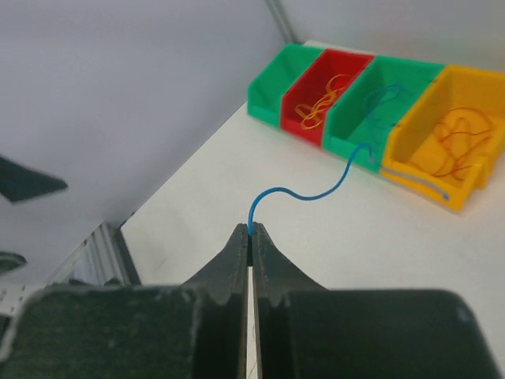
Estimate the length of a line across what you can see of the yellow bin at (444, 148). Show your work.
True size ~ 18.6 cm
Edges: (420, 193), (482, 70)
Apparent size = sqrt((482 - 420)**2 + (193 - 70)**2) = 138 px
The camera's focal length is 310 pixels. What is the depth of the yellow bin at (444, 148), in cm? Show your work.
Depth = focal length * true size / apparent size = 310 * 18.6 / 138 = 41.8 cm
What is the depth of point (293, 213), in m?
0.546
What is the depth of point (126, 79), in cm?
68.9
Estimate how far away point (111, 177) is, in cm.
78.7
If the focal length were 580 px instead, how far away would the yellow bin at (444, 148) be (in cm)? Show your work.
Depth = focal length * true size / apparent size = 580 * 18.6 / 138 = 78.2 cm
